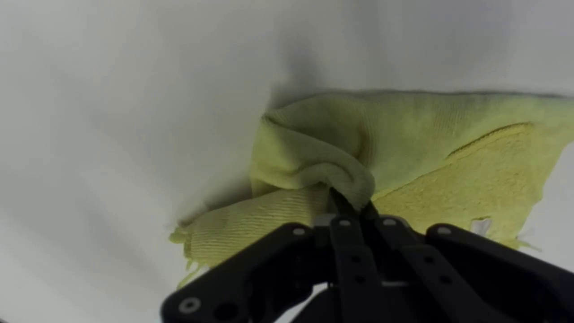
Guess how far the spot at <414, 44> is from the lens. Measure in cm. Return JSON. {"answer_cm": 20.4}
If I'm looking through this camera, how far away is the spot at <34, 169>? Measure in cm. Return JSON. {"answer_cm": 20.2}
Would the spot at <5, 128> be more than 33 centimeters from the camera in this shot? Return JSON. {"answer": false}
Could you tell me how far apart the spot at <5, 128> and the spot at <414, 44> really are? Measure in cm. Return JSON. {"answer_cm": 24.7}
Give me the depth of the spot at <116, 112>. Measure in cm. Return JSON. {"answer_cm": 19.5}
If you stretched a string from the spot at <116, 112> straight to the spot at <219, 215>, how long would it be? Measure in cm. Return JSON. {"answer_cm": 8.6}
